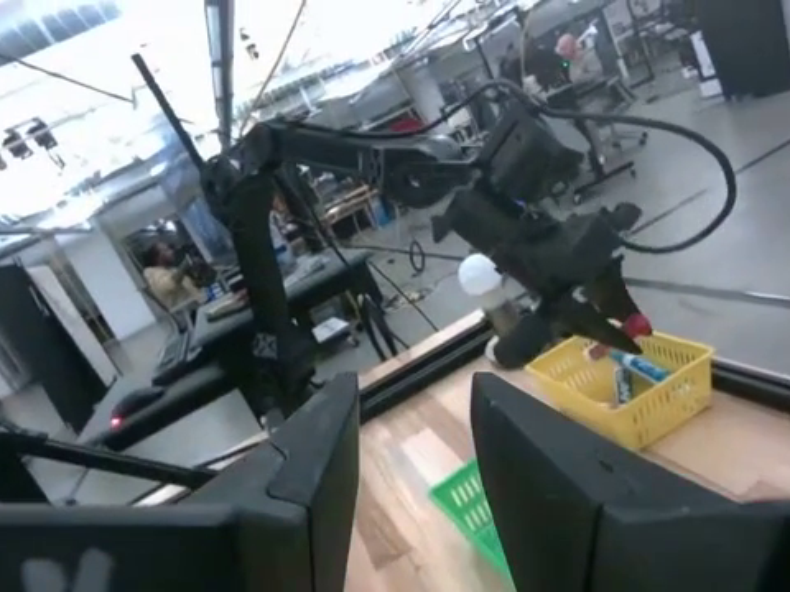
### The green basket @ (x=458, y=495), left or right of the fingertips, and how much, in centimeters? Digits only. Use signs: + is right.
7.0

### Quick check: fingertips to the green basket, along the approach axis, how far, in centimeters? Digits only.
27.7

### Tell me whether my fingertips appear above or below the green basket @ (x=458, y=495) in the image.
above

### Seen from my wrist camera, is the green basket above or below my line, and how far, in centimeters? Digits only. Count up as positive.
-26.8

